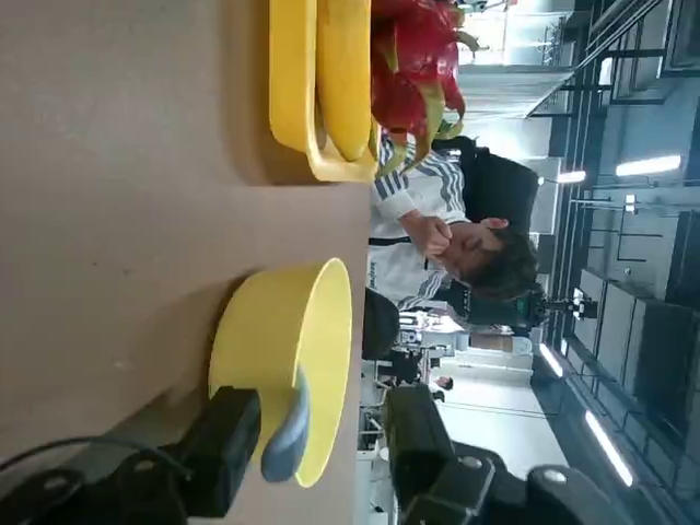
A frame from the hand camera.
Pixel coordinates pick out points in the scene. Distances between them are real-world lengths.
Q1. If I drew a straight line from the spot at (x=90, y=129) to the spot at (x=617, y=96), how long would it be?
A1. About 704.8 cm.

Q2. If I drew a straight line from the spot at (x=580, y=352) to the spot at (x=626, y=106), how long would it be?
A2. About 347.7 cm.

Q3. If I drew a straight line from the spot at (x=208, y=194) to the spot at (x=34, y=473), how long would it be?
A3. About 11.7 cm.

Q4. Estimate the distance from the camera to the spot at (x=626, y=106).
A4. About 577.6 cm.

